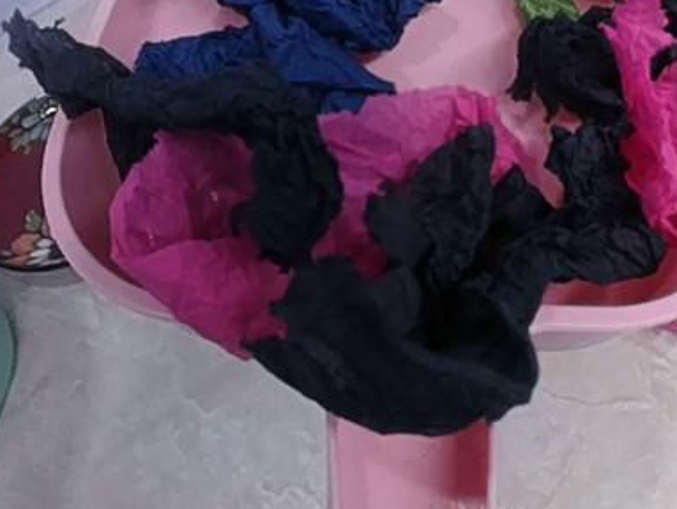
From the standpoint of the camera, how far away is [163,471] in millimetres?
295

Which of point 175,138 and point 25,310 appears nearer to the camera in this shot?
point 175,138

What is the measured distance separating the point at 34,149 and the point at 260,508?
0.29m

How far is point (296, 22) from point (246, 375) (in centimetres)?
22.5

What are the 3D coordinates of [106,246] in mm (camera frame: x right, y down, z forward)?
(-43, -1, 111)

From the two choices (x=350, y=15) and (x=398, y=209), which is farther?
(x=350, y=15)

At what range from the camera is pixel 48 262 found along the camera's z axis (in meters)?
0.35

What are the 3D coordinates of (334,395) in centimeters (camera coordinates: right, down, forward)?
(-0.1, 1.7, 7.4)

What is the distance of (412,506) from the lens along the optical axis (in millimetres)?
82

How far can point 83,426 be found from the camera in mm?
311

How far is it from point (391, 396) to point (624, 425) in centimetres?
26.0

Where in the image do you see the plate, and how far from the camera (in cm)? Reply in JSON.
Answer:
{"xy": [4, 193], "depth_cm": 38.6}

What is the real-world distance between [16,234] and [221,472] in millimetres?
206

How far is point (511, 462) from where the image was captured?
0.923 feet

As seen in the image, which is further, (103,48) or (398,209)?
(103,48)

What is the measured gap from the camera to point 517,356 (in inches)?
2.96

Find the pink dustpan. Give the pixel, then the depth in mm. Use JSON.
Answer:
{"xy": [635, 319], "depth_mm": 89}

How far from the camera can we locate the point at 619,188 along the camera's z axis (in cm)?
11.3

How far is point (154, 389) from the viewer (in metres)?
0.32
